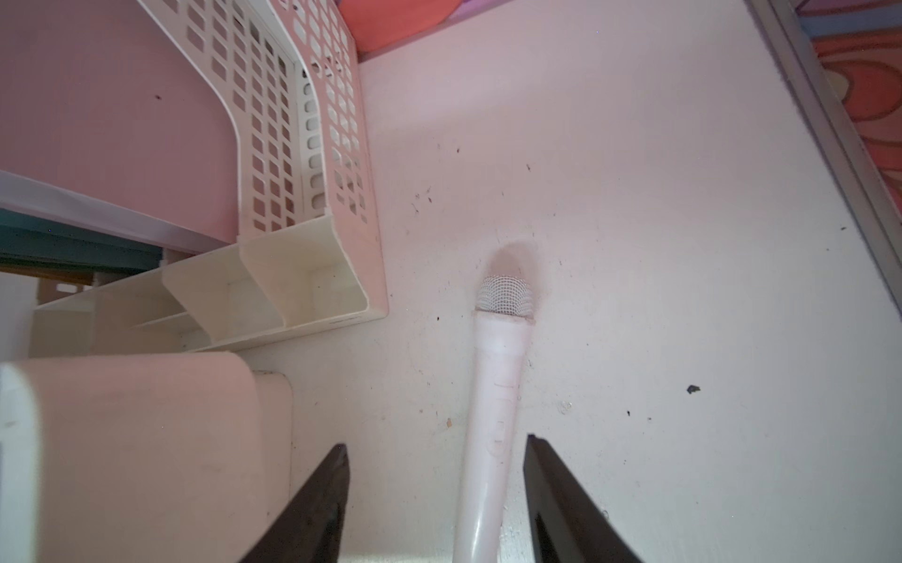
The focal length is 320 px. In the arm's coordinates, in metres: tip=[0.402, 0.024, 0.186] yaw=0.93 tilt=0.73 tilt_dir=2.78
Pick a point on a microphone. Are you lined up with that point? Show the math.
Microphone: pixel (496, 390)
Going straight down, the gripper lands at: (486, 403)
Gap right in the picture ~ 0.008 m
Gap up in the picture ~ 0.010 m
Picture right, in the arm's axes = (cos(yaw), sin(yaw)) = (cos(0.93), sin(0.93)) = (0.598, 0.802)
Picture up, in the arm's axes = (-sin(yaw), cos(yaw)) = (-0.802, 0.598)
Move = gap right * picture right + gap up * picture up = 0.008 * (0.598, 0.802) + 0.010 * (-0.802, 0.598) = (-0.003, 0.012) m
New position = tip + move = (0.402, 0.024) + (-0.003, 0.012) = (0.399, 0.036) m
Distance to move = sqrt((-0.003)**2 + 0.012**2) = 0.012 m
Lined up (within 0.02 m)? 0.012 < 0.02, so yes
